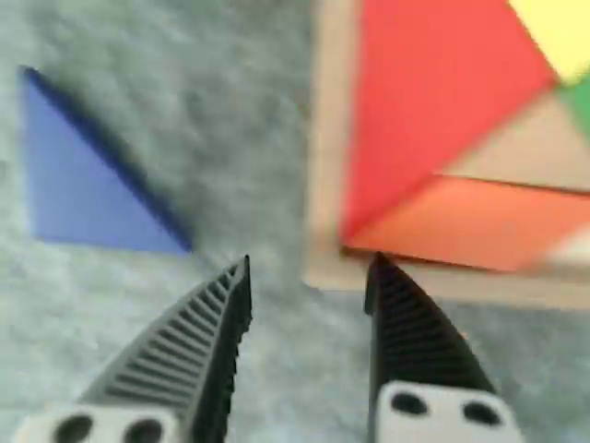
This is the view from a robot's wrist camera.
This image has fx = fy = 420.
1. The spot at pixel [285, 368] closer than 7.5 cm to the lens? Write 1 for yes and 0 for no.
0
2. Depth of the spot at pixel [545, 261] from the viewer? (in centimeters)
Depth: 12.0 cm.
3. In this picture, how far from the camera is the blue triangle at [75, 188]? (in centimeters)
Maybe 11.8 cm.
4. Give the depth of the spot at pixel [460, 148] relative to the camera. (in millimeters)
Roughly 106 mm.
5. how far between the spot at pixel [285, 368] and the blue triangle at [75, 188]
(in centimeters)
About 8.7 cm, straight-line.
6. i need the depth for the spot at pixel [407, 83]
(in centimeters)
10.2 cm or so.
